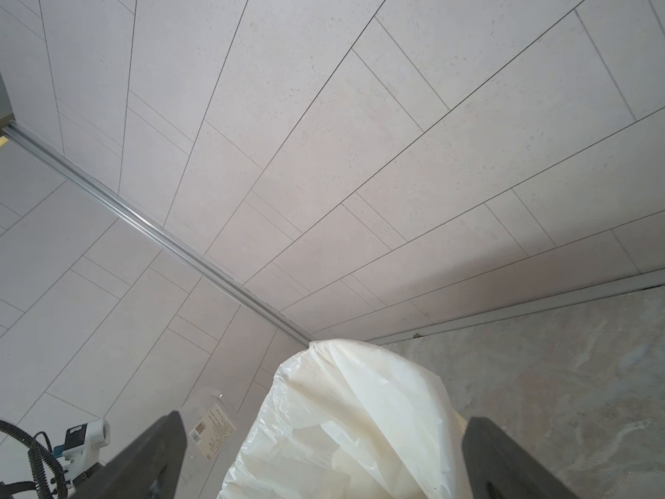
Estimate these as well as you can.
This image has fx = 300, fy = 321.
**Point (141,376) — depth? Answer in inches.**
25.4 in

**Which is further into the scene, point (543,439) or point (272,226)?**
point (272,226)

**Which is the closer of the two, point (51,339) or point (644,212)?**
point (644,212)

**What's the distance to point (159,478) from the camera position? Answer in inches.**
2.9 in

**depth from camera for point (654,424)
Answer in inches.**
12.5 in

